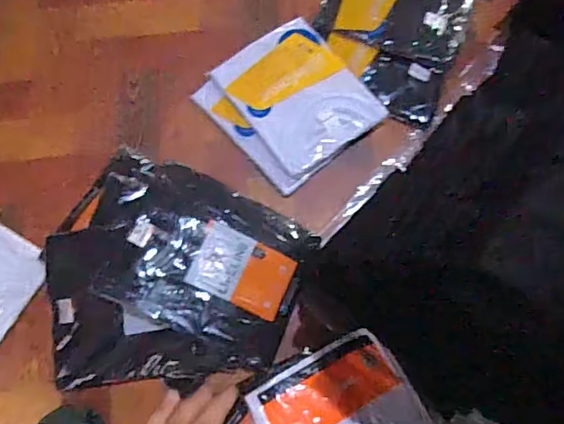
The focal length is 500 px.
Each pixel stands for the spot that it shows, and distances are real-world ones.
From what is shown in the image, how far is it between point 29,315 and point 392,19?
0.746 metres

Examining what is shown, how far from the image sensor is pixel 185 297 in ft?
2.243

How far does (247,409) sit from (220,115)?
1.460 ft

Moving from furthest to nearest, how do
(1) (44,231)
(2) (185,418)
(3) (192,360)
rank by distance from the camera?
1. (1) (44,231)
2. (3) (192,360)
3. (2) (185,418)

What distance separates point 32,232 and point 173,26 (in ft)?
1.361

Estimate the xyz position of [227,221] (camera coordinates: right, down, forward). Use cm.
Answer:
(-7.8, 1.3, 72.4)

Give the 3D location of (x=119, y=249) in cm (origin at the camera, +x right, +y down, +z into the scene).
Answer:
(-23.0, 5.2, 71.8)

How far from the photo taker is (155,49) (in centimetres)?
85.9

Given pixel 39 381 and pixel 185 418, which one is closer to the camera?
pixel 185 418

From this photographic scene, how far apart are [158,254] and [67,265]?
142 millimetres

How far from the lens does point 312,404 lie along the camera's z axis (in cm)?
68.8

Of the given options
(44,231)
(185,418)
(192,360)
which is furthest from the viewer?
(44,231)

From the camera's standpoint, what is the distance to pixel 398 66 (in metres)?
0.833

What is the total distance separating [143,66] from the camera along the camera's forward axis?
0.852 meters

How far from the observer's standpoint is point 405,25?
33.67 inches

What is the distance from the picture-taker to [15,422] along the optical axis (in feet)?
2.361

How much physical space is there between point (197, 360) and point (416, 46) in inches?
24.12

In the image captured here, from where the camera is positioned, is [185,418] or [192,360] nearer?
[185,418]

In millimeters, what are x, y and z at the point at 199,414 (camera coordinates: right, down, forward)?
(-57, 139, 350)

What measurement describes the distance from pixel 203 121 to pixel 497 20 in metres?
0.539

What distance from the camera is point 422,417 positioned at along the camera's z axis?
71.3cm

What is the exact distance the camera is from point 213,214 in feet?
2.375

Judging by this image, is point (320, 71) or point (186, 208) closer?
point (186, 208)
